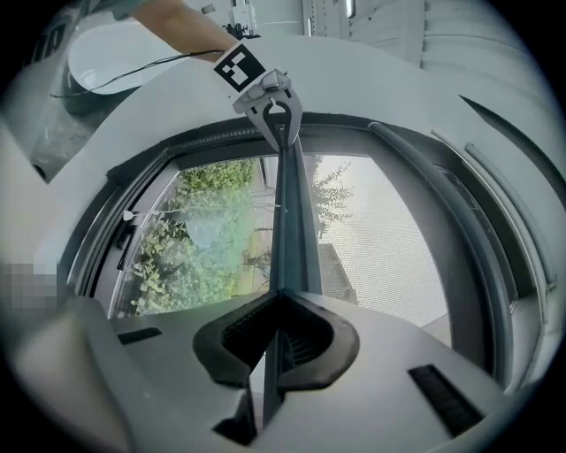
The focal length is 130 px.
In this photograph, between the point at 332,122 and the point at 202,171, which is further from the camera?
the point at 202,171

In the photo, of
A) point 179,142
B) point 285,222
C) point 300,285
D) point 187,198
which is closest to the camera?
point 300,285

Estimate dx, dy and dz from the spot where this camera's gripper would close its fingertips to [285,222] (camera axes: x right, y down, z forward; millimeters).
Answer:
(12, -55, 34)

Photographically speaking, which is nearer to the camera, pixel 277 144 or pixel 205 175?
pixel 277 144

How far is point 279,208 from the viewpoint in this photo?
14.8 cm

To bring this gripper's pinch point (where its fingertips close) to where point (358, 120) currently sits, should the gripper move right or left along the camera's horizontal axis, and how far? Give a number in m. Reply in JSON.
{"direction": "right", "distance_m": 0.270}

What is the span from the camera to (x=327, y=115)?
1.144 ft

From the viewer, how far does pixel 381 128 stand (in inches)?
12.29

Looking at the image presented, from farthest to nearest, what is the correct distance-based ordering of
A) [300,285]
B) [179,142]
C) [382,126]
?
[179,142], [382,126], [300,285]

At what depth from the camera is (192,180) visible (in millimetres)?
678

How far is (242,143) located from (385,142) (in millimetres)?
442

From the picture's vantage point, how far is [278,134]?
8.66 inches

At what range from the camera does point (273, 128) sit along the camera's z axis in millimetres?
211

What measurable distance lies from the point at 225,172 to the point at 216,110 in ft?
2.57

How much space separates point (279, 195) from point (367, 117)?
47.7 cm

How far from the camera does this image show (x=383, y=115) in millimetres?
315

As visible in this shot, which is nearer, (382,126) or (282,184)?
(282,184)

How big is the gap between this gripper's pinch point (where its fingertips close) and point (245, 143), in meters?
0.44

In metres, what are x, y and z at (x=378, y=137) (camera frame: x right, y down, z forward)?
(0.305, -0.273, 0.322)

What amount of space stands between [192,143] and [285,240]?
50.7 centimetres

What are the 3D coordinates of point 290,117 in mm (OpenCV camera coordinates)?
(17, -182, 192)

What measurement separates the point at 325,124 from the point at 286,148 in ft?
0.83

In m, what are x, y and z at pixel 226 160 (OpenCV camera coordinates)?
(-0.194, -0.231, 0.440)

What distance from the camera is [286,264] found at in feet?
0.41

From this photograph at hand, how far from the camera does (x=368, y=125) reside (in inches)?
13.58

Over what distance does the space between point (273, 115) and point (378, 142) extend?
33.9cm
